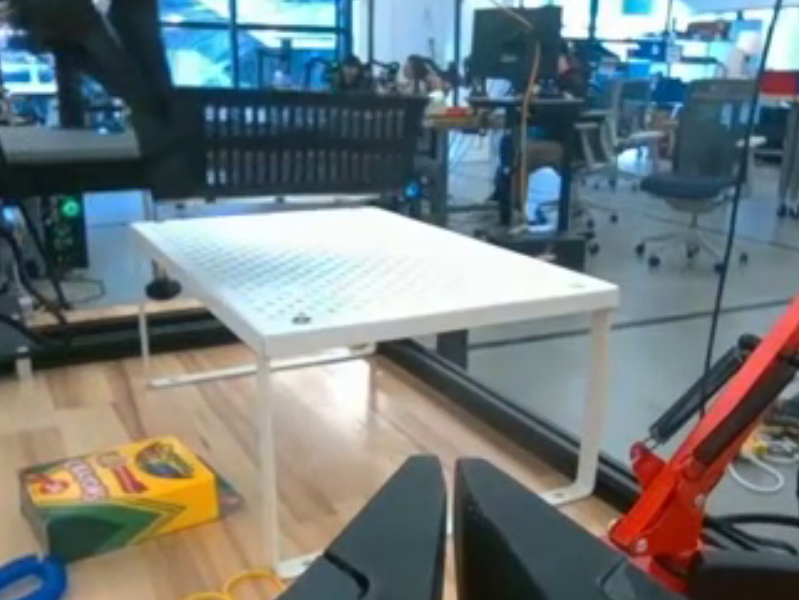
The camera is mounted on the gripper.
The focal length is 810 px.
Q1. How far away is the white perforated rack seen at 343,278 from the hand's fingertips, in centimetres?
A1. 37.8 centimetres

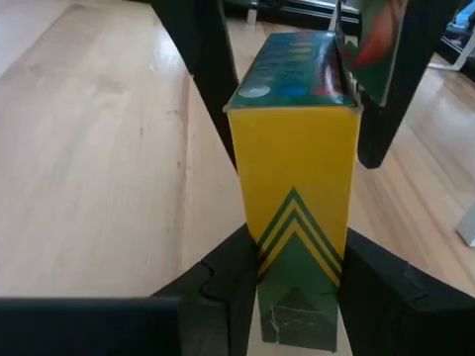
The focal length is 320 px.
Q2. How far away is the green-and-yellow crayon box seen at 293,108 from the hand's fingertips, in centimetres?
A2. 5.6 centimetres

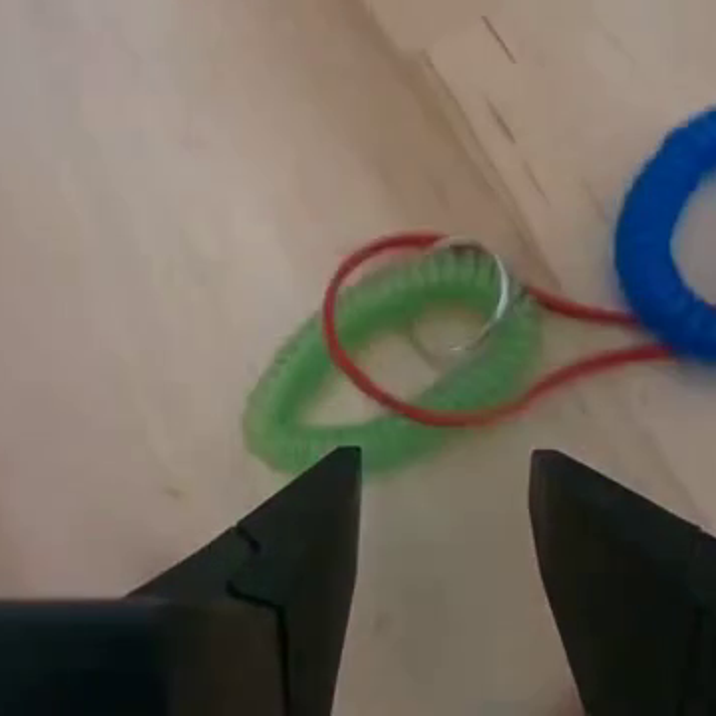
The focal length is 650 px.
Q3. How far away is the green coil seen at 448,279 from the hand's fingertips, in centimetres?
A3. 4.3 centimetres

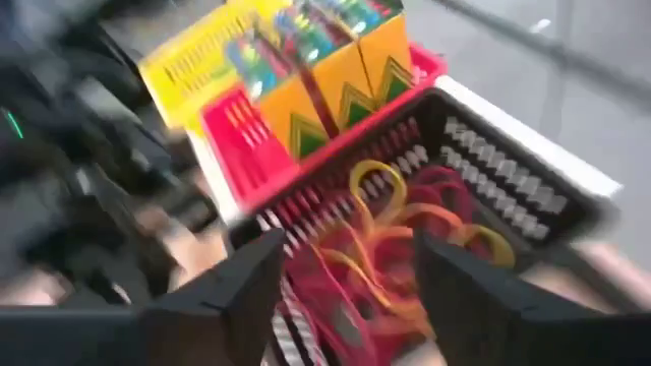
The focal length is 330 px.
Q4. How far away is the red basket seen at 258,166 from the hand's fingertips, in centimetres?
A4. 17.5 centimetres

